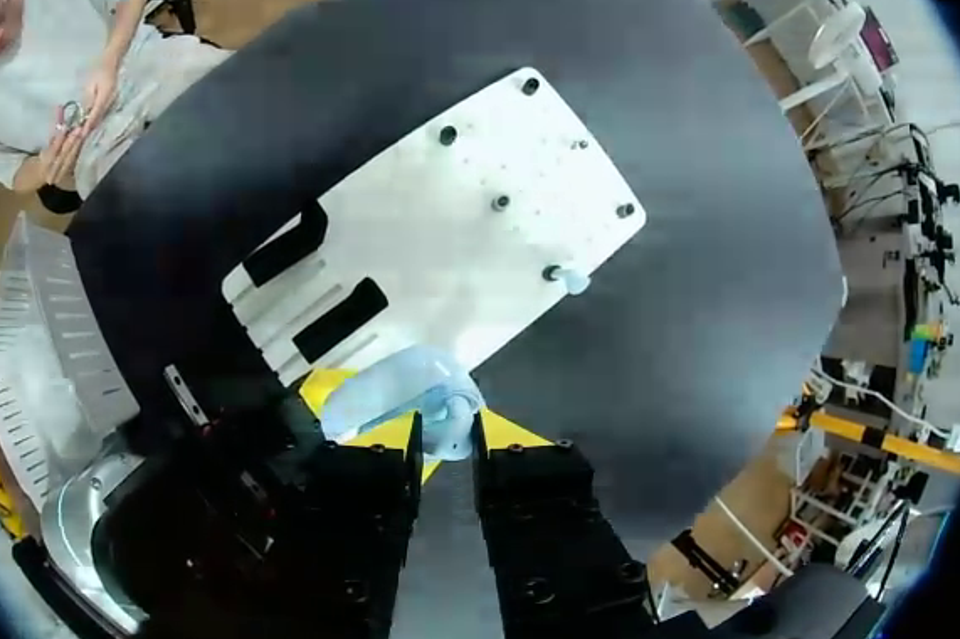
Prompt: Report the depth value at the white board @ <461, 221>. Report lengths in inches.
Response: 9.5

